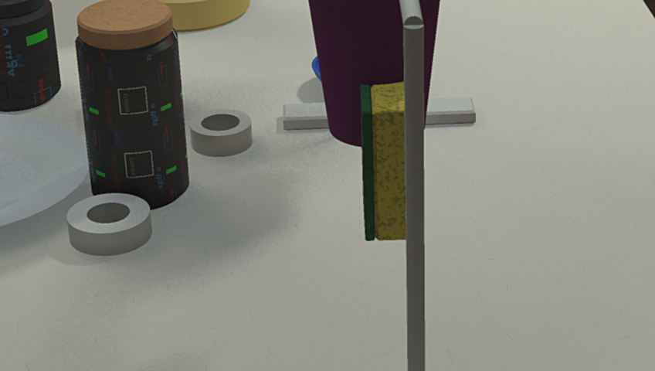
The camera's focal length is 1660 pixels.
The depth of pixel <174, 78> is 1.23 m.
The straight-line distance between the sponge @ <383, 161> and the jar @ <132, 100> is 0.31 m.
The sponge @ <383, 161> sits 0.96 m from the camera.
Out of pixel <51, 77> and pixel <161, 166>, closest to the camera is pixel <161, 166>.
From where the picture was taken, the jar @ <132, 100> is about 1.22 m away.
